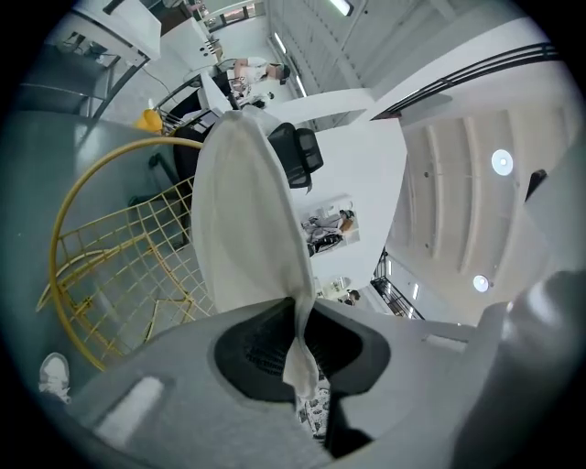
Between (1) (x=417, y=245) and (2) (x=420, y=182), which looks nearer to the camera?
(2) (x=420, y=182)

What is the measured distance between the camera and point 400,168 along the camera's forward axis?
8.166ft

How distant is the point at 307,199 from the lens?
8.406ft

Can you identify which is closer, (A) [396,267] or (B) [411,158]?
(B) [411,158]

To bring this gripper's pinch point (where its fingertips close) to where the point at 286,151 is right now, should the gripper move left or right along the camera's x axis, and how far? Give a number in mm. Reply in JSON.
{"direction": "left", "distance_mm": 72}

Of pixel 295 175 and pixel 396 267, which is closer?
pixel 295 175

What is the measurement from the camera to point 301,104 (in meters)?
1.326

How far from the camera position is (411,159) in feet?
13.618

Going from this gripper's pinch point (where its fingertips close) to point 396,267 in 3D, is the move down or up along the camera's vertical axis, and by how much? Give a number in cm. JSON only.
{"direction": "down", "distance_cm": 191.0}

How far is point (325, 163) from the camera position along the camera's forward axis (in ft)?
7.828

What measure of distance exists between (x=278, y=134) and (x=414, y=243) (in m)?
7.375

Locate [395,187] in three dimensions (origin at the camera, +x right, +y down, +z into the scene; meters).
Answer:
(2.220, -0.993, 2.610)

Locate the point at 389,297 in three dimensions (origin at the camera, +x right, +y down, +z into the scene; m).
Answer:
(3.680, 2.534, 4.495)

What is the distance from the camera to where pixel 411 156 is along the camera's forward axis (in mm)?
4067

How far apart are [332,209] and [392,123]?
2.402 metres

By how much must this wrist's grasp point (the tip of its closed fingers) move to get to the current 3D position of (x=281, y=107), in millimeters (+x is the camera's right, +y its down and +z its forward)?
(-164, -1531, 1207)

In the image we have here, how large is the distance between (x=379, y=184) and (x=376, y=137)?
0.977m

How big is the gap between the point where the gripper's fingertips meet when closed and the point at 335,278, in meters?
3.362

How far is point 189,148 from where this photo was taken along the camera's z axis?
0.482 meters

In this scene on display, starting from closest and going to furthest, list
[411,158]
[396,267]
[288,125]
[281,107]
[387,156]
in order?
[288,125]
[281,107]
[387,156]
[411,158]
[396,267]

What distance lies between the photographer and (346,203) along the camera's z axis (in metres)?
2.517

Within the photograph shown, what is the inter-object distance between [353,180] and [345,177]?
190mm

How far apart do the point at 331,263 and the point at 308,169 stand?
2411mm

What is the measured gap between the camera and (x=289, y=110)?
1.342 metres

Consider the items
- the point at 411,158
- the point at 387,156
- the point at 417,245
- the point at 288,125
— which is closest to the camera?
the point at 288,125

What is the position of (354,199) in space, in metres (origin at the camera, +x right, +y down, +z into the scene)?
(1.197, -0.657, 2.607)

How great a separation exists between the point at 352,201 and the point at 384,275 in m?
4.588
